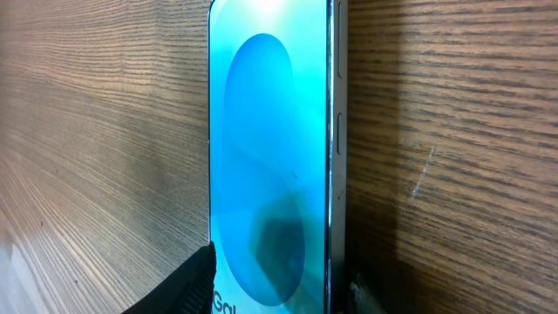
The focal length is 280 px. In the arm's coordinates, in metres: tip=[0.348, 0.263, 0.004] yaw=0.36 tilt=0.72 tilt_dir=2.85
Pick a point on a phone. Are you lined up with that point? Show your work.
Phone: pixel (277, 38)
Going straight down, the gripper lands at: (275, 260)
Offset right in the image ~ 0.003 m
Offset up in the image ~ 0.073 m
Image right, in the arm's axes = (cos(yaw), sin(yaw)) = (cos(0.36), sin(0.36)) = (0.936, 0.352)
Image up, in the arm's axes = (-sin(yaw), cos(yaw)) = (-0.352, 0.936)
Move = offset right * image right + offset up * image up = 0.003 * (0.936, 0.352) + 0.073 * (-0.352, 0.936) = (-0.023, 0.069) m
New position = tip + move = (0.348, 0.263) + (-0.023, 0.069) = (0.325, 0.332) m
Distance to move = sqrt((-0.023)**2 + 0.069**2) = 0.073 m
Lined up (within 0.02 m)? 0.073 >= 0.02, so no
